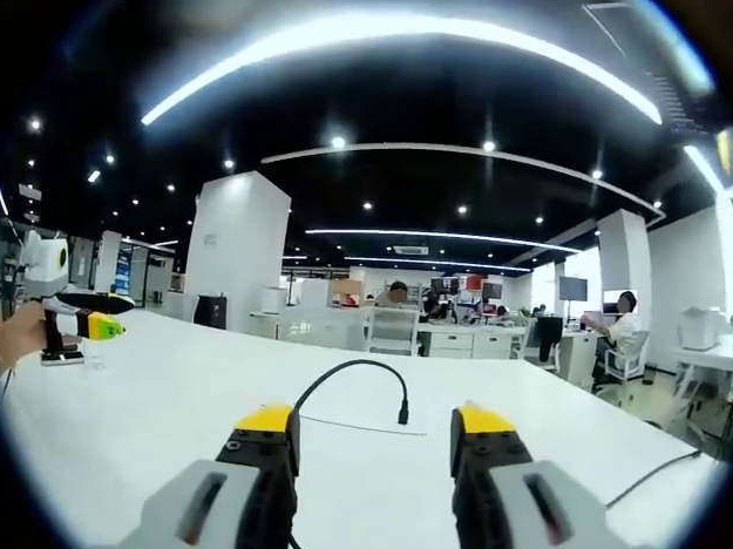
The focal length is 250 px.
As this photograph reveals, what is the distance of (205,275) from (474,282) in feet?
16.31

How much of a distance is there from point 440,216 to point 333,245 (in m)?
2.21

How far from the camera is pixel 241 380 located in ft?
1.55

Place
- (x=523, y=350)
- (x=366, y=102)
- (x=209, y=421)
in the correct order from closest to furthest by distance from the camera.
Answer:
(x=209, y=421) < (x=523, y=350) < (x=366, y=102)

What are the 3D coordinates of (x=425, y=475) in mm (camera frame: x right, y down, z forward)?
(68, 235, 213)

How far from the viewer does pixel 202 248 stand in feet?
8.65

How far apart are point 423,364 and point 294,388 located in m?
0.48

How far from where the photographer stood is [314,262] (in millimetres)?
5048

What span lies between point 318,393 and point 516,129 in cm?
292.5

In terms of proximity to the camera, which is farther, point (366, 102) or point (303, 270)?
point (303, 270)

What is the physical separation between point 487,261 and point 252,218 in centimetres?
469.7

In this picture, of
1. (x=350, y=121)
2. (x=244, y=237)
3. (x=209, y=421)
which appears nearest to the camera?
(x=209, y=421)

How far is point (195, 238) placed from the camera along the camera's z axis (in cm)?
268.3

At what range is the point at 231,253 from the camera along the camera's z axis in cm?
254.6

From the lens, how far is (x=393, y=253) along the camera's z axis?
196.80 inches

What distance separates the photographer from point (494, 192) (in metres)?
3.42

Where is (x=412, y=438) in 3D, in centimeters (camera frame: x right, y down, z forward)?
(6.8, 24.5, 30.8)

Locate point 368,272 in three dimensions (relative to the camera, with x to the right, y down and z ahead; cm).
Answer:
(5.0, -3.7, 531.0)

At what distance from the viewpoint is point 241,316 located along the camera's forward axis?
260.0 centimetres

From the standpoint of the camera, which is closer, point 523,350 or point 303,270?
point 523,350

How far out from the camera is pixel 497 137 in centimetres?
219.6

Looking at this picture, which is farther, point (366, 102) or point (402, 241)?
point (402, 241)

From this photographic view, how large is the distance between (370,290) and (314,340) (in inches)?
159.08
